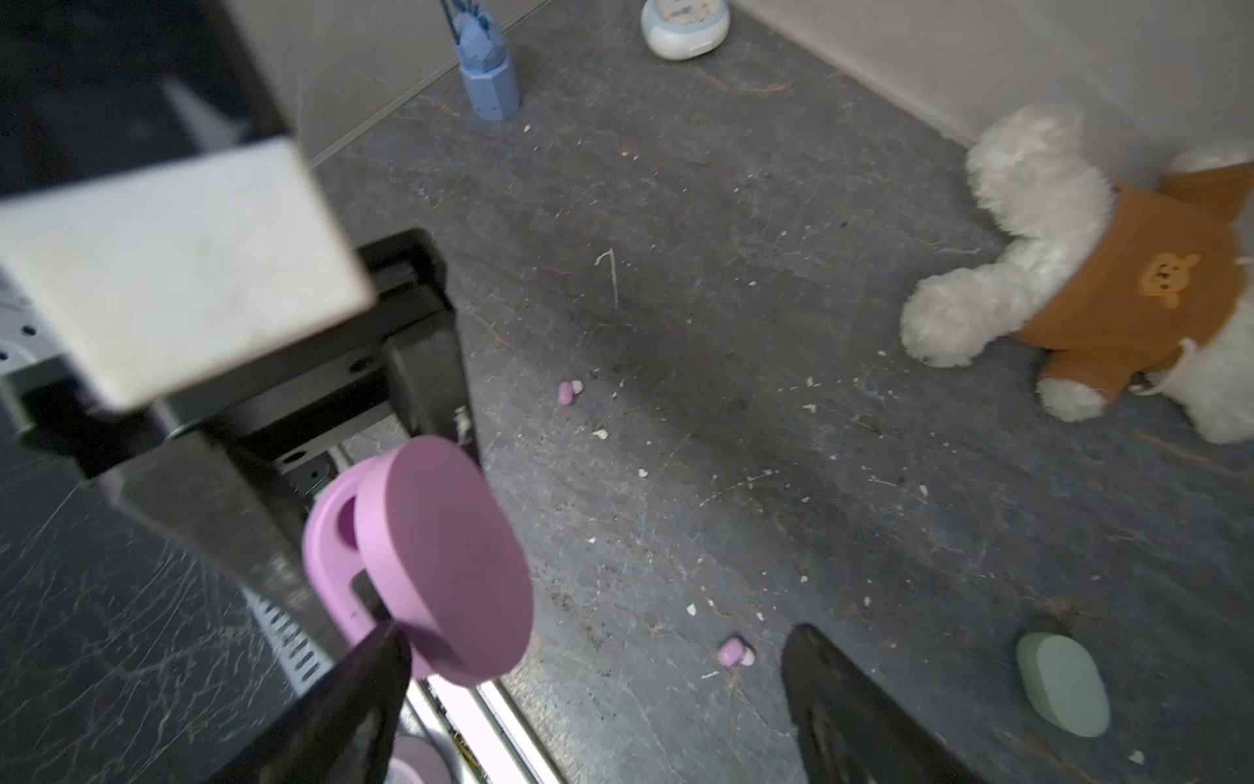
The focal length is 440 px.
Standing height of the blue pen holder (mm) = 92
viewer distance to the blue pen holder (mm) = 504
